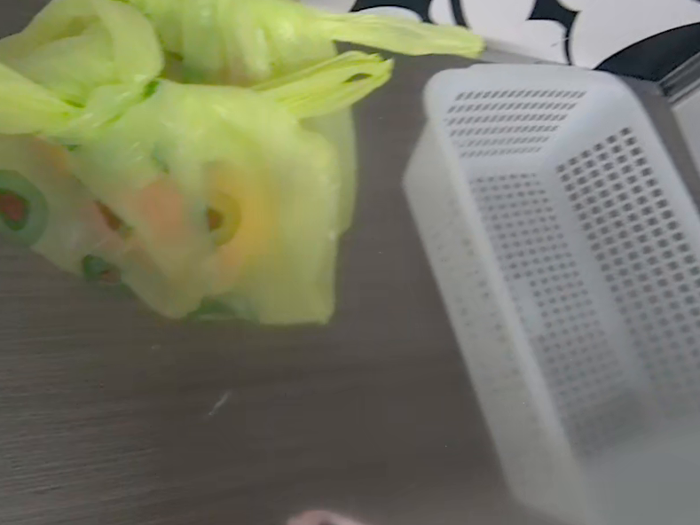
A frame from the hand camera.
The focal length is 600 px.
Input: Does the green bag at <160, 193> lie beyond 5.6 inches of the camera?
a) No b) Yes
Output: b
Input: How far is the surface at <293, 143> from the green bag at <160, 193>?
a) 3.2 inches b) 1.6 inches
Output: a
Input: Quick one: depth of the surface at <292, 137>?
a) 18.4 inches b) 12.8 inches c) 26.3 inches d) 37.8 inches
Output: b
